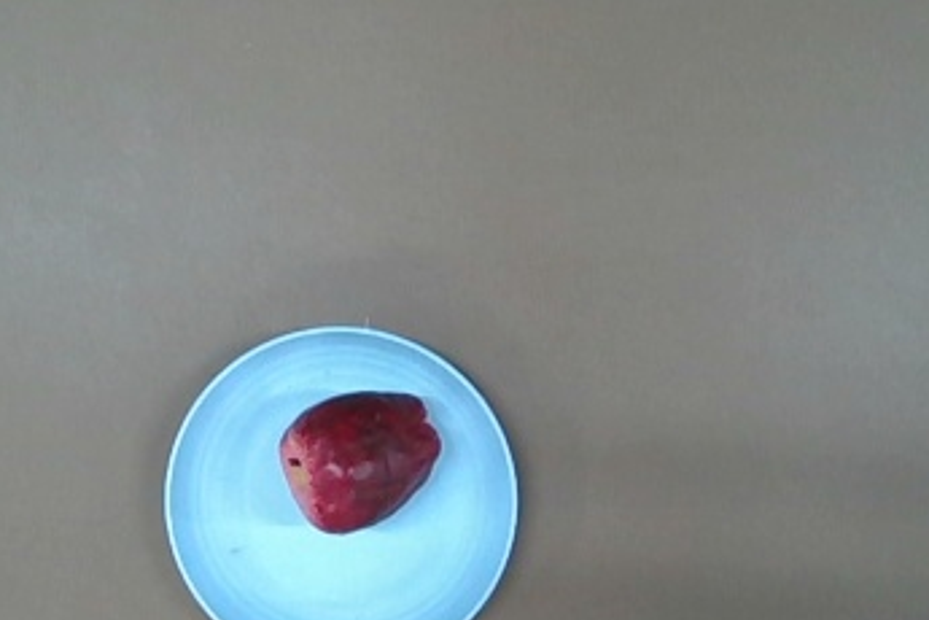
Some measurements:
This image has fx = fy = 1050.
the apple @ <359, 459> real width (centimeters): 9
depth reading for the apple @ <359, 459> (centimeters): 52
